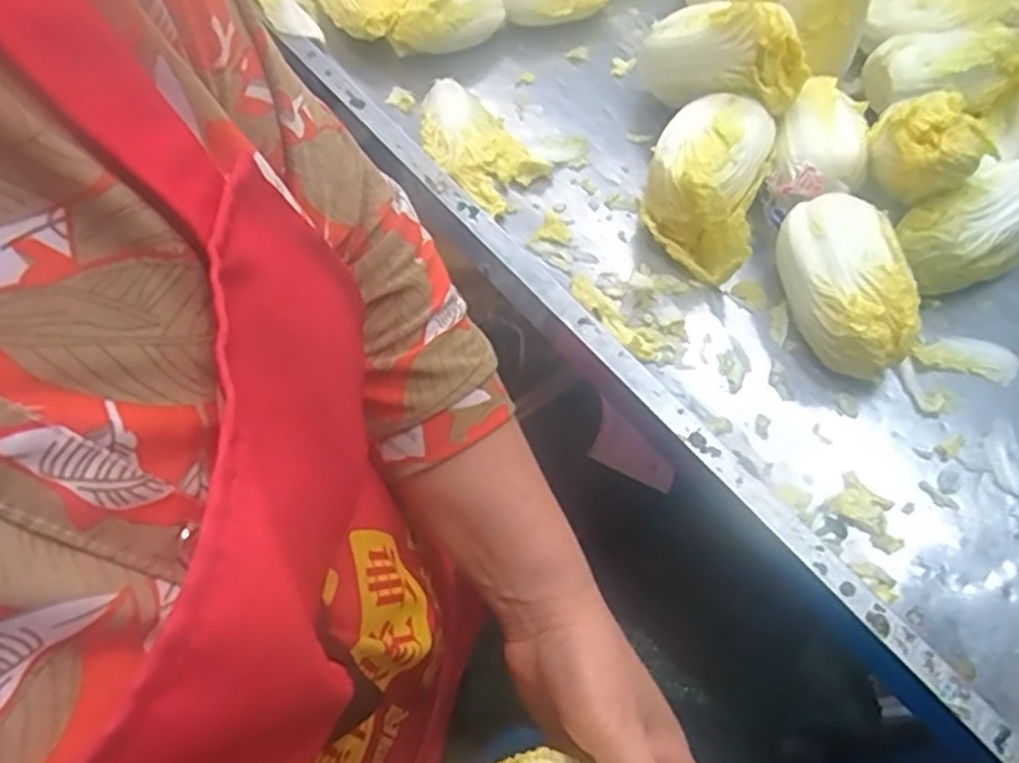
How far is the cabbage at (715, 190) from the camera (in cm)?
57.7
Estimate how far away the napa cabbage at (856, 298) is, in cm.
53.7
